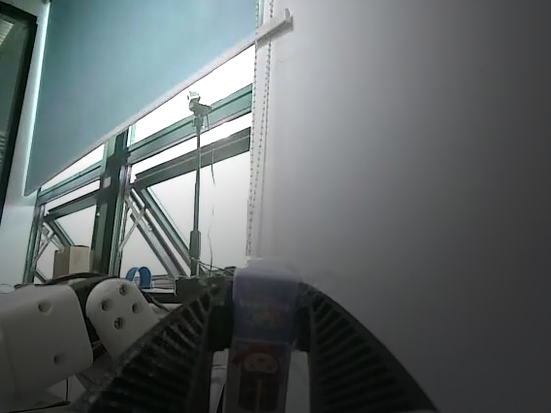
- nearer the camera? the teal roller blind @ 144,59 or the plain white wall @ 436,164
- The plain white wall, by the look of it.
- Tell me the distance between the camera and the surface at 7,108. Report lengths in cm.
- Close to 285.4 cm.
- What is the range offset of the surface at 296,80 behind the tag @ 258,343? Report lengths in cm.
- Around 64.6 cm deeper.
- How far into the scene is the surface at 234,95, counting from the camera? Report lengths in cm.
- About 124.1 cm from the camera.
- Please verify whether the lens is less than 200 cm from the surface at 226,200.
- yes
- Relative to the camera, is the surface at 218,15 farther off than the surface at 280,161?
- yes
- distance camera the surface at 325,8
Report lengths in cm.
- The depth is 72.9 cm.
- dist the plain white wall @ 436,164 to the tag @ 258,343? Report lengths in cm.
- Approximately 49.3 cm.
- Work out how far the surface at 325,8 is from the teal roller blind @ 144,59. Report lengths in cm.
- 96.8 cm or so.
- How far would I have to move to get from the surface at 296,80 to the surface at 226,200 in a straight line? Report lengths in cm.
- Estimated: 51.0 cm.
